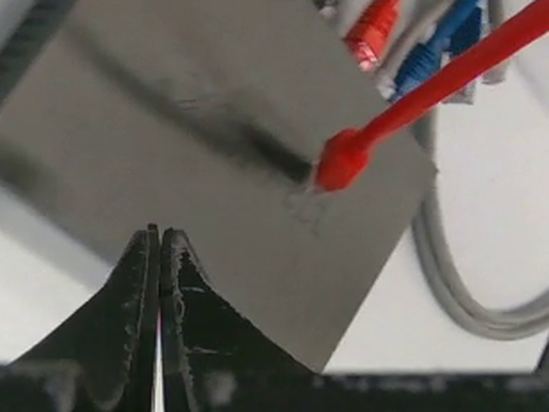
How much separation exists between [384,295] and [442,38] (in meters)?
0.111

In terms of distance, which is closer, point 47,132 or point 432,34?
point 47,132

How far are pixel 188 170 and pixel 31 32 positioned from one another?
0.055m

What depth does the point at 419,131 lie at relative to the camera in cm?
30.4

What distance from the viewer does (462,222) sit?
0.351m

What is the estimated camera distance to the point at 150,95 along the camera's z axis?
0.577 feet

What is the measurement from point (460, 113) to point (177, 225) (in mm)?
188

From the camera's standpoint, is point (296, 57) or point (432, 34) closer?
point (296, 57)

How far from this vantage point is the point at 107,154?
170 mm

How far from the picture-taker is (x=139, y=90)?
173 millimetres

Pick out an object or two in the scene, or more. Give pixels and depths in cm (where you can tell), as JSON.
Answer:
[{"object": "red cable", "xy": [343, 161]}, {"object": "blue plug", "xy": [419, 72]}, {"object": "red plug", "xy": [369, 34], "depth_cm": 25.6}]

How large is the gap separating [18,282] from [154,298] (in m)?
0.095

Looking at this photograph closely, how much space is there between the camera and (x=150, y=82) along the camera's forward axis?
0.575 feet

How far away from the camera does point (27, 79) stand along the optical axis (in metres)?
0.151

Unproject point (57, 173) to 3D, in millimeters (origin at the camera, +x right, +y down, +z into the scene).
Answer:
(-52, -8, 160)

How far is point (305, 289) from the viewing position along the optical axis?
9.20 inches

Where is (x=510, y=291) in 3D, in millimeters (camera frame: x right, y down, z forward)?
(125, 45, 401)
